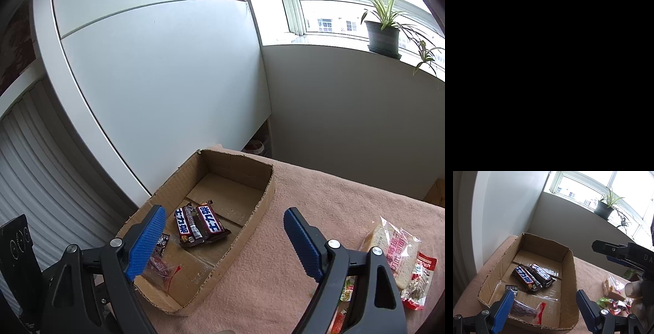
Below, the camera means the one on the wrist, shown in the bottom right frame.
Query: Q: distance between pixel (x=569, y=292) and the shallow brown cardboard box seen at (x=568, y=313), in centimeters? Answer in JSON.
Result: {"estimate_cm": 5.2}
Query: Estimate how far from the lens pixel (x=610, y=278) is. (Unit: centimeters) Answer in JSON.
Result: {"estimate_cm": 34.7}
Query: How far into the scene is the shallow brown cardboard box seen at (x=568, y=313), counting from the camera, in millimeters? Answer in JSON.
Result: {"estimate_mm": 184}
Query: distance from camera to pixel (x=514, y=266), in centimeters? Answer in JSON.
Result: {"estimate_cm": 27.5}
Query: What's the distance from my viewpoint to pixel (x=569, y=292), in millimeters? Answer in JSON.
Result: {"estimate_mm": 225}
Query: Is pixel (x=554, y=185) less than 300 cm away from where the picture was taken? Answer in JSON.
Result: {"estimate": true}
